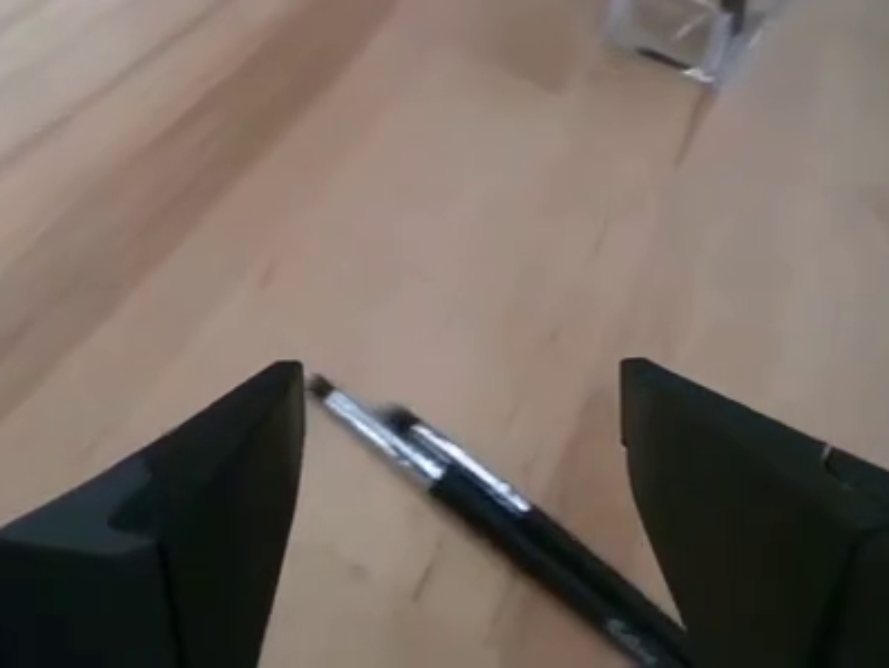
**Distance of the brush at (459, 490) from the gripper fingertips?**
6.0 cm

